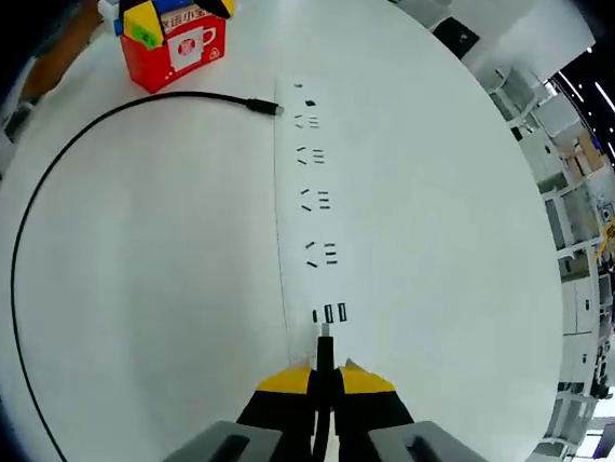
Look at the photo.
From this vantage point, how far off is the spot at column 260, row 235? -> 6 in
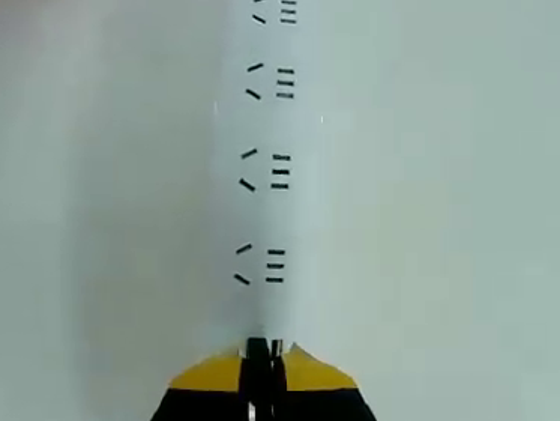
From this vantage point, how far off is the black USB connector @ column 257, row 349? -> 5 in
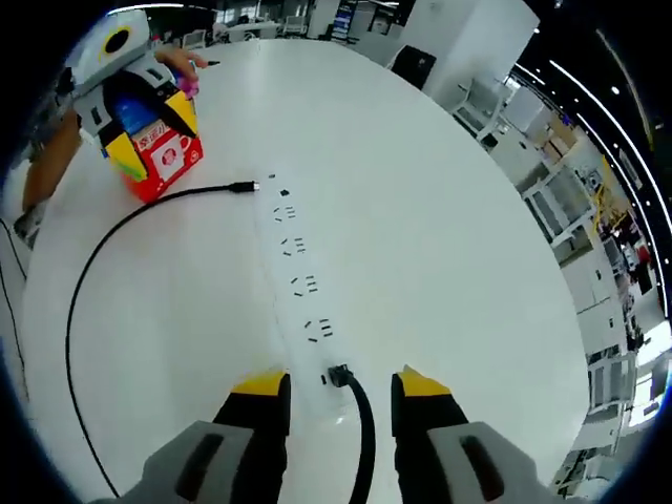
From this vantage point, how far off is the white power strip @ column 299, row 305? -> 7 in
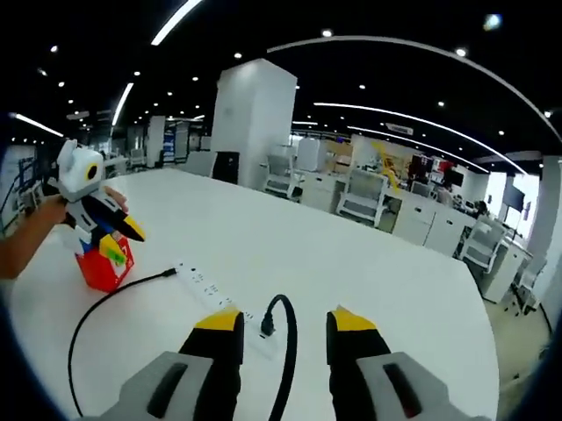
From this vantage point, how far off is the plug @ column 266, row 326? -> 9 in
